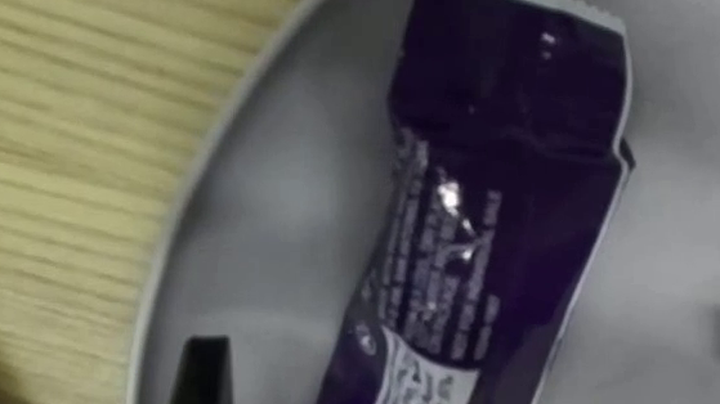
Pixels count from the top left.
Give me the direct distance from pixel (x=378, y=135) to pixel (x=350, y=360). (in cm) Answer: ~4.0 cm
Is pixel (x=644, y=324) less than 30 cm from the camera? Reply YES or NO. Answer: YES
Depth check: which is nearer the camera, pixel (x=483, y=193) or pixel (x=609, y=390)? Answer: pixel (x=483, y=193)
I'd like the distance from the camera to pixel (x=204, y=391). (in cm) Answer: ~13.4 cm
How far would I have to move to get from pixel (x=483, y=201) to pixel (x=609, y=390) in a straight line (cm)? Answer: ~5.9 cm
